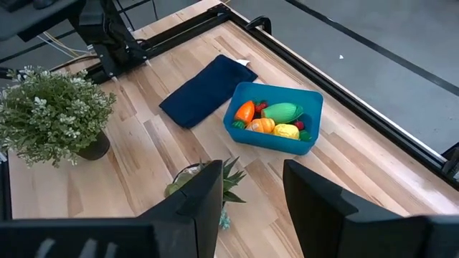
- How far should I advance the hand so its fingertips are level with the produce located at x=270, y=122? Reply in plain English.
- Along where the gripper points, the separation between its tips and the produce located at x=270, y=122 is 35.6 cm.
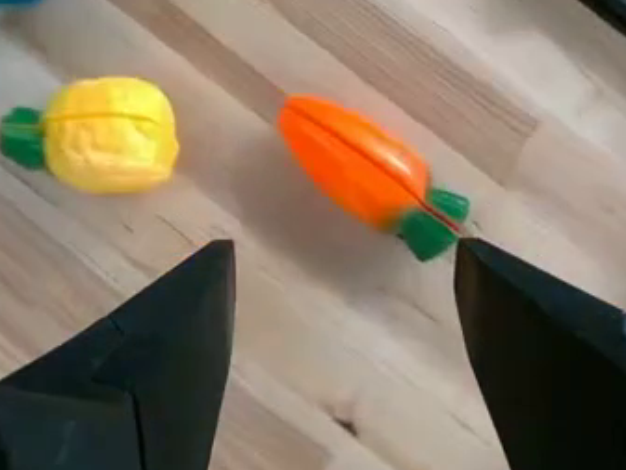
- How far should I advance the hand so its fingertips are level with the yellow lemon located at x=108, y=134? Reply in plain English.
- Along where the gripper points, the separation between its tips and the yellow lemon located at x=108, y=134 is 12.5 cm.
